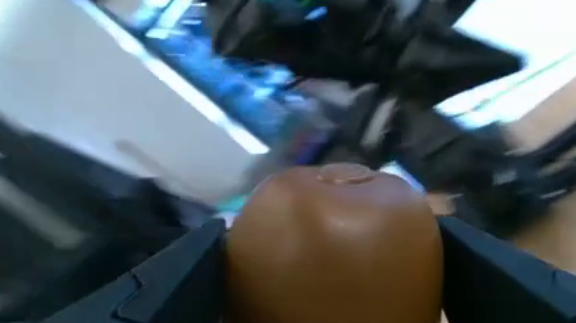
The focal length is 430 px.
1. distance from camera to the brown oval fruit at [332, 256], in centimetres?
Somewhere near 8.1 centimetres.
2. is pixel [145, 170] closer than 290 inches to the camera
yes
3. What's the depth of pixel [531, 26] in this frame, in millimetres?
Around 2438 millimetres.
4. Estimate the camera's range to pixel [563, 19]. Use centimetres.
Its depth is about 223.6 centimetres.
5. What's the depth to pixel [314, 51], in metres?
That's 0.348 metres.
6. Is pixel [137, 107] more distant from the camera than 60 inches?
yes
